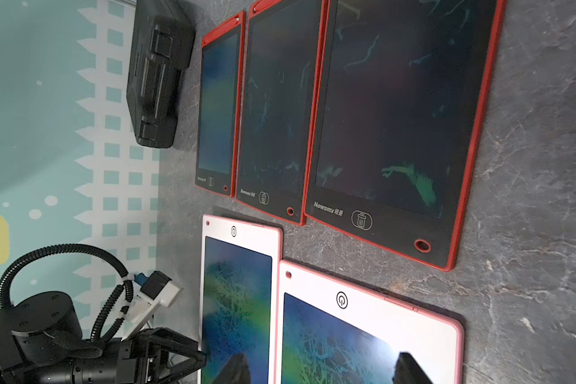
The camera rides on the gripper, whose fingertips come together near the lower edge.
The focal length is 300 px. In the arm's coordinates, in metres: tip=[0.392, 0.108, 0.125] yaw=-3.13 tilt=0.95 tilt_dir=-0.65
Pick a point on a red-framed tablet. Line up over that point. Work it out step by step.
Red-framed tablet: at (223, 41)
Spot straight below the gripper: (473, 311)
Offset right in the image ≈ -0.329 m
Offset up in the image ≈ 0.287 m
Image right, in the arm's axes = (cos(yaw), sin(yaw)) = (cos(-3.13), sin(-3.13)) = (-1.000, -0.012)
Image up, in the arm's axes = (-sin(yaw), cos(yaw)) = (0.012, -1.000)
Move = offset right * image right + offset up * image up = -0.329 * (-1.000, -0.012) + 0.287 * (0.012, -1.000) = (0.332, -0.283) m
Target = tip + move = (0.392, 0.108) + (0.332, -0.283) = (0.724, -0.175) m
Length of the move = sqrt(0.332^2 + (-0.283)^2) = 0.436 m
Lined up before the move (within 0.02 m)? 0.436 >= 0.02, so no
